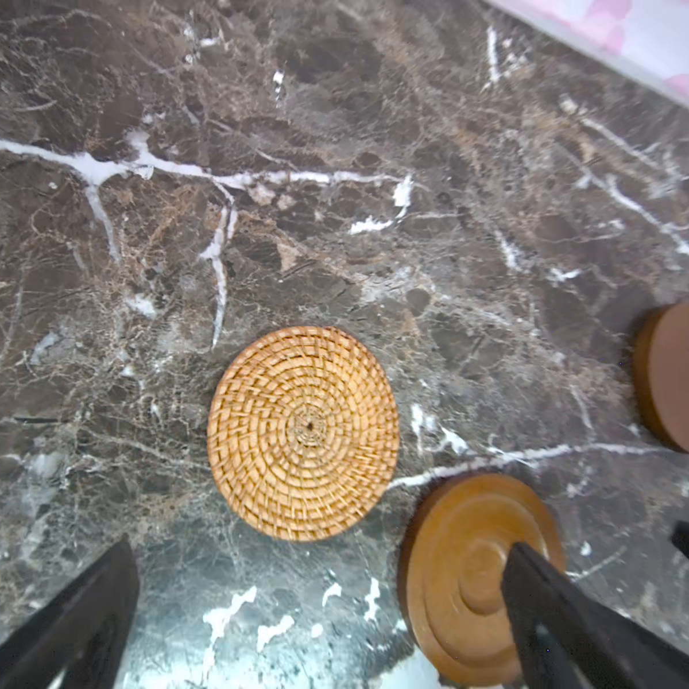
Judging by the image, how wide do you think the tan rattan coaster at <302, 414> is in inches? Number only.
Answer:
4
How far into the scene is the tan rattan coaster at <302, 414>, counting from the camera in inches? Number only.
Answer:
8
